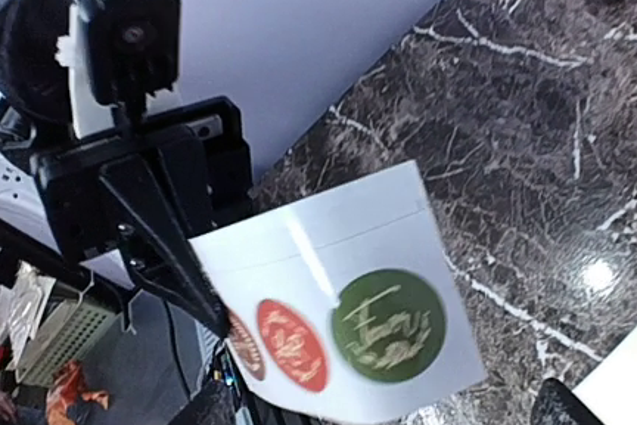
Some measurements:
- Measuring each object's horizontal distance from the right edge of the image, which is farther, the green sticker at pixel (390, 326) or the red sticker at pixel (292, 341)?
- The red sticker
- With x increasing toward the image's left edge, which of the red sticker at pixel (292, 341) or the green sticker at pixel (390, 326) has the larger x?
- The red sticker
